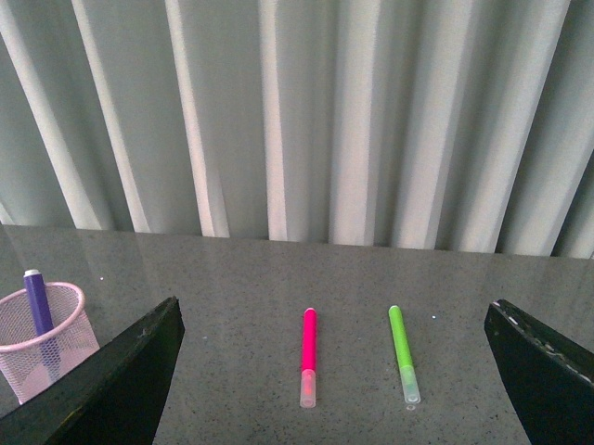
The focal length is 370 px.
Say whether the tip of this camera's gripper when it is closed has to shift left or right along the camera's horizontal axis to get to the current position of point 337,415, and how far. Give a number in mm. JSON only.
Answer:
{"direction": "right", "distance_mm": 31}

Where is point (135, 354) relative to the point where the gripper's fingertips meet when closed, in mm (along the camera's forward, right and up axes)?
(-24, -42, -4)

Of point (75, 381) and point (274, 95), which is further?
point (274, 95)

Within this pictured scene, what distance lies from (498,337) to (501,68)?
1.757ft

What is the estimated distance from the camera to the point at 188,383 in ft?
1.30

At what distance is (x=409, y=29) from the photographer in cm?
51.2

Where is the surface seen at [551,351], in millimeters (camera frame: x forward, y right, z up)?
(75, 52, -26)

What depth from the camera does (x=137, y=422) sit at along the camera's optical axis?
79mm

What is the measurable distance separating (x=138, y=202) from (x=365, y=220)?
15.53 inches

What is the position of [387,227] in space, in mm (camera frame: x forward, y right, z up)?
(665, 162, -1)

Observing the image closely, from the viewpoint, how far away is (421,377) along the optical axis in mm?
399

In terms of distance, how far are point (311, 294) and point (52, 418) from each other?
475 mm

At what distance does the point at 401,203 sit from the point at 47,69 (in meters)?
0.58

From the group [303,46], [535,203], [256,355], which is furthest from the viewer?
[535,203]

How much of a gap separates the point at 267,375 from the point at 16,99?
0.60 metres

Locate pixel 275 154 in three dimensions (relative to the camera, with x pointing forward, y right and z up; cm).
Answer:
(57.3, -3.5, 11.3)

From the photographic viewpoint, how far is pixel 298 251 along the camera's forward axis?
627 mm

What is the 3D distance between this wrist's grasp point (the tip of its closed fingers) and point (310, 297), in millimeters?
427

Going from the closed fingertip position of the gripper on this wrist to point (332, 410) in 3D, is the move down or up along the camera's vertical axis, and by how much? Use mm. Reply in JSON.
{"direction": "down", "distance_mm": 160}

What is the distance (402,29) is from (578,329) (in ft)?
1.50

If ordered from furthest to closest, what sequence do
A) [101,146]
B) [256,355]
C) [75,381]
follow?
[101,146] → [256,355] → [75,381]

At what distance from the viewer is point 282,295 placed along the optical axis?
525 mm

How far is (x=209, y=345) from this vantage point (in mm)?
444

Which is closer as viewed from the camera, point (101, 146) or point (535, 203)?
point (535, 203)

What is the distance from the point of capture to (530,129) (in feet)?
1.69

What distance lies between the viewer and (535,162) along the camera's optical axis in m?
0.55

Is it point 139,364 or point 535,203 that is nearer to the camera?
point 139,364
